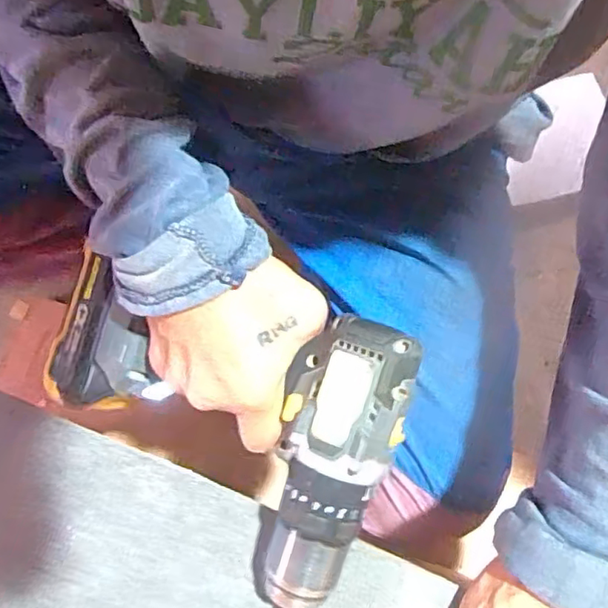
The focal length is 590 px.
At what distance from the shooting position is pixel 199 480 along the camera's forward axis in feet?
1.202

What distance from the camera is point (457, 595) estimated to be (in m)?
0.339

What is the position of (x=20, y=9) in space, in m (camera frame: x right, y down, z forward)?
(-0.136, -0.142, 0.298)

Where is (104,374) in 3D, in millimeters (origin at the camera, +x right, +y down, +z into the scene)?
(-121, 43, 367)

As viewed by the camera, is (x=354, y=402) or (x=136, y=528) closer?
(x=354, y=402)

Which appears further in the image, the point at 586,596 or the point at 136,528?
the point at 136,528

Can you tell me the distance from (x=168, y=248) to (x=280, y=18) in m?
0.119

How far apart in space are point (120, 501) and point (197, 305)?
0.471 ft

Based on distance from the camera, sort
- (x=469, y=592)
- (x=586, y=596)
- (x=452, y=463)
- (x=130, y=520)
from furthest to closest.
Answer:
(x=452, y=463) > (x=130, y=520) > (x=469, y=592) > (x=586, y=596)

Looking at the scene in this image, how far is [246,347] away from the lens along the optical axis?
0.314 metres

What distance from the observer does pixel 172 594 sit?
34.6 cm

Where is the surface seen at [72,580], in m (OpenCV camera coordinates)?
(-0.135, 0.162, 0.350)

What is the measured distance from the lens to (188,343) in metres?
0.319

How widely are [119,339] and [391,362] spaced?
167mm

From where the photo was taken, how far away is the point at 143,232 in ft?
1.003

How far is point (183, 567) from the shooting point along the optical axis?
35.1 centimetres

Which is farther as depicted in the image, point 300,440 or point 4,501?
point 4,501

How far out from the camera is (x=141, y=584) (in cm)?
34.7

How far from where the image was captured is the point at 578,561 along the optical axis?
11.64 inches

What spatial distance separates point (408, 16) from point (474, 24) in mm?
31

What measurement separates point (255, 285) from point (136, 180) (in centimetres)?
7.9

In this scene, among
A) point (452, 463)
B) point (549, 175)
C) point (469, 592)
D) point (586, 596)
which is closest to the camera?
point (586, 596)

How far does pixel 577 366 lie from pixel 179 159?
0.836ft
